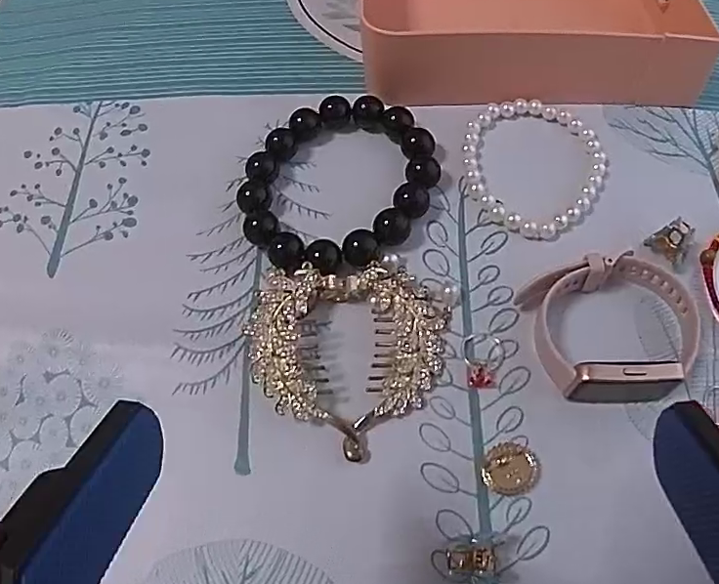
camera depth of point <1, 87>: 33.4 centimetres
point <129, 127> range from camera: 30.9 centimetres
estimated depth of point <574, 146>: 28.8 centimetres
